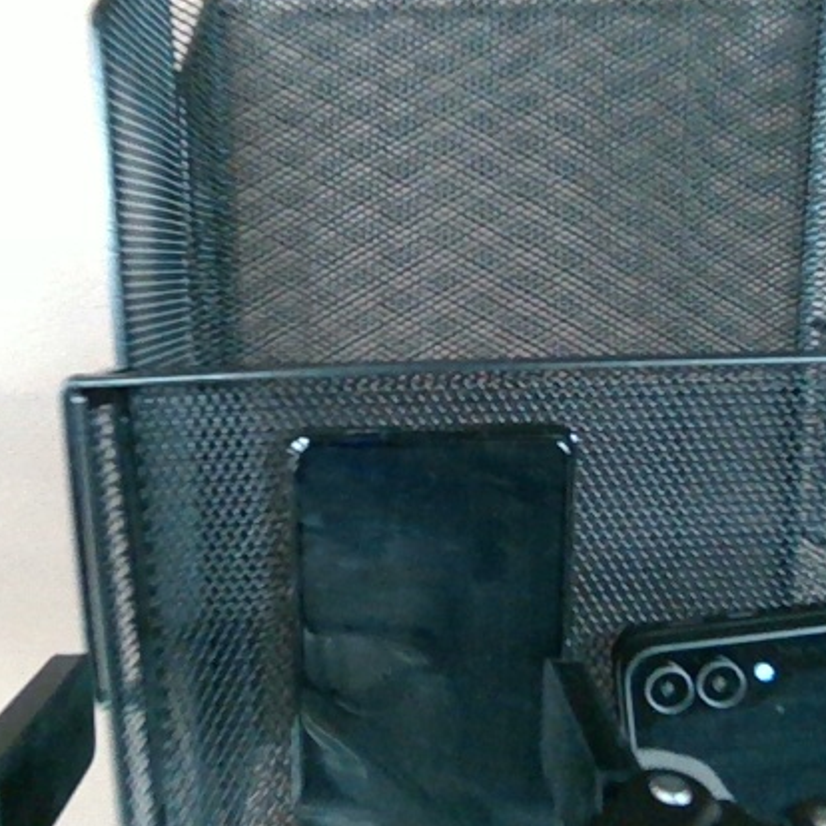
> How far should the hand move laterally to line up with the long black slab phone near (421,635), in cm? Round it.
2 right
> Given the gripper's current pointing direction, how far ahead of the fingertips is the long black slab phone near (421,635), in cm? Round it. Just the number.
4
